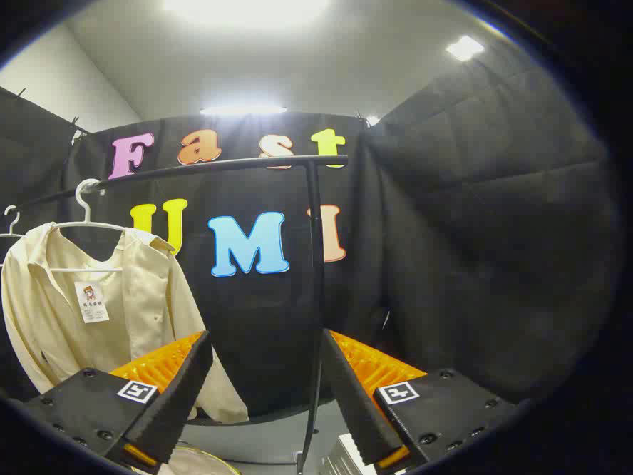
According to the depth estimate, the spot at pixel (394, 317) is 104 cm from the camera.
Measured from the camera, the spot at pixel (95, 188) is 26 cm away.
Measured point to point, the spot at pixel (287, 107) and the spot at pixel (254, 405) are 313 cm apart.
